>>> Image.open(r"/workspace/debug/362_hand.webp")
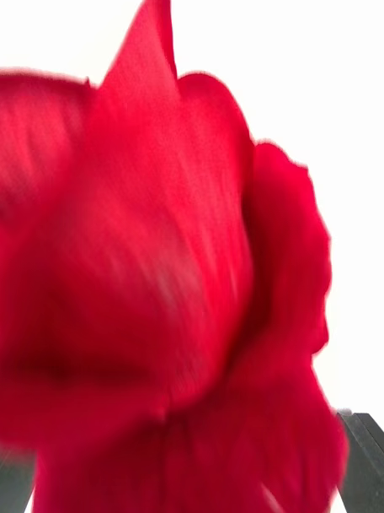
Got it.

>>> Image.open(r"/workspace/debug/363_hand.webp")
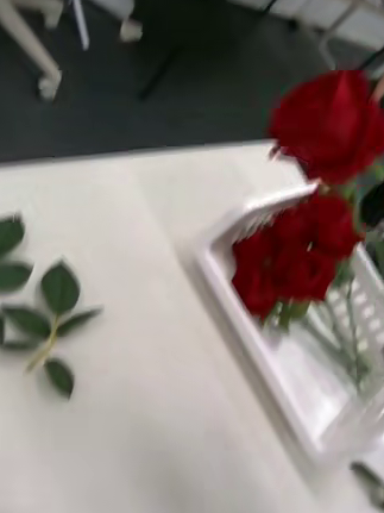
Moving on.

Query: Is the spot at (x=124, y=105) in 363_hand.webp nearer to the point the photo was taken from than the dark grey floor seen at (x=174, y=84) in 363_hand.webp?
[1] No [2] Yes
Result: 2
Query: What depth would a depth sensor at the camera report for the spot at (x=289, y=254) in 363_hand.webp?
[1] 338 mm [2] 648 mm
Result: 2
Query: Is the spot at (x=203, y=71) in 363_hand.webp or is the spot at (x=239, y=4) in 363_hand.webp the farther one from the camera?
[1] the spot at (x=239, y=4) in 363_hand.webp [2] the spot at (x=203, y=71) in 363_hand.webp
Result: 1
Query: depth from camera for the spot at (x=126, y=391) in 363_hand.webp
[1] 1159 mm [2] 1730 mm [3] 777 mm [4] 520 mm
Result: 4
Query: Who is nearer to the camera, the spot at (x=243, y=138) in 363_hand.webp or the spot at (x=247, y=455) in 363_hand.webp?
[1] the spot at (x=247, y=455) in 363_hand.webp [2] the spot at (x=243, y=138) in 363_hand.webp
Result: 1
